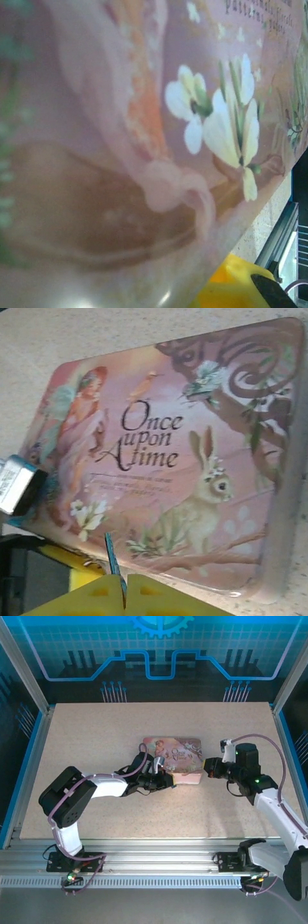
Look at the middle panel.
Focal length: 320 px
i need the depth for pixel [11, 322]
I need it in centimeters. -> around 67.6cm
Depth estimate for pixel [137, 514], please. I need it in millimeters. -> around 215mm
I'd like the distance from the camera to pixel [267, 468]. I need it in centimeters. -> around 18.3cm
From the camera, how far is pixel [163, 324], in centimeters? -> around 40.7cm
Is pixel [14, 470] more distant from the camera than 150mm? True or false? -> true
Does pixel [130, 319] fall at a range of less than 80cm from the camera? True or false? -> true
